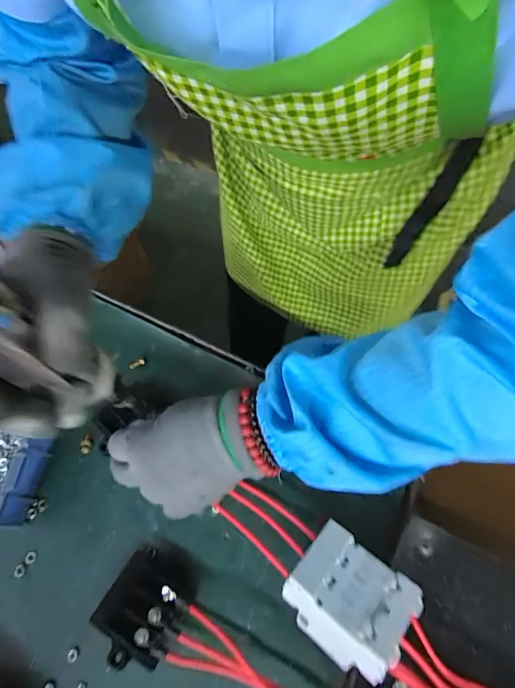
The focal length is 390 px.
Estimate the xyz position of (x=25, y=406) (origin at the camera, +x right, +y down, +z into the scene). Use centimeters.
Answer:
(-11.1, 3.0, 18.5)

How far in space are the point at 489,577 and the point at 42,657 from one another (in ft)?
1.232

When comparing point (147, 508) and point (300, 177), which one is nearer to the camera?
point (147, 508)

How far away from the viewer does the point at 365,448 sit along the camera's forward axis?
0.245 meters

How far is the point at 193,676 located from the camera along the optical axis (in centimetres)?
33.6

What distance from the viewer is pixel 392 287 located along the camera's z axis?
53.8 cm

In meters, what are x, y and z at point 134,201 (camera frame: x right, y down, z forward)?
(-0.101, -0.116, 0.316)

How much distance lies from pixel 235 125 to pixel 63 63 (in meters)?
0.160

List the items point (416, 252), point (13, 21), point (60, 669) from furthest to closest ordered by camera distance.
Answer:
1. point (416, 252)
2. point (60, 669)
3. point (13, 21)

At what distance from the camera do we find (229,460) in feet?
0.938

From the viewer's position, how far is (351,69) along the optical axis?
16.5 cm

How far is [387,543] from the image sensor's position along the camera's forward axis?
1.093 ft

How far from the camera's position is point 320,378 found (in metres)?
0.253

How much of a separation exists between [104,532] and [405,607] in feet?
0.831

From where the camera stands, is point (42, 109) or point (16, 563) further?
point (16, 563)

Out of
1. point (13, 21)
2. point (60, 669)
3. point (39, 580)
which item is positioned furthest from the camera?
point (39, 580)

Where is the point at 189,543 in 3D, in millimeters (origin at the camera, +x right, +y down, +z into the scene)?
(-60, 177, 343)

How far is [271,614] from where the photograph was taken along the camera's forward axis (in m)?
0.315

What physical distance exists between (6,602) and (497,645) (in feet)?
1.328

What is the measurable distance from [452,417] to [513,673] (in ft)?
0.822

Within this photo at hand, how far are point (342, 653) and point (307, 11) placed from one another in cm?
37.9

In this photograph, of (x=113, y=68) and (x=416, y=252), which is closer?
(x=113, y=68)

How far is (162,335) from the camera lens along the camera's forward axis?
0.440 m
